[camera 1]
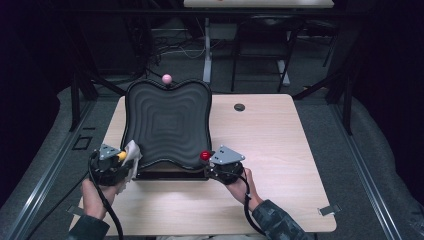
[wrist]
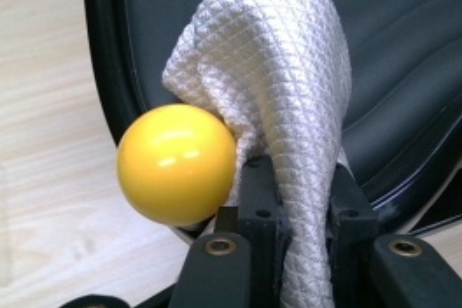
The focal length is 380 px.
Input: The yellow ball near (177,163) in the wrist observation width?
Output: 3 centimetres
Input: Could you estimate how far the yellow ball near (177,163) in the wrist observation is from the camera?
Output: 10 centimetres
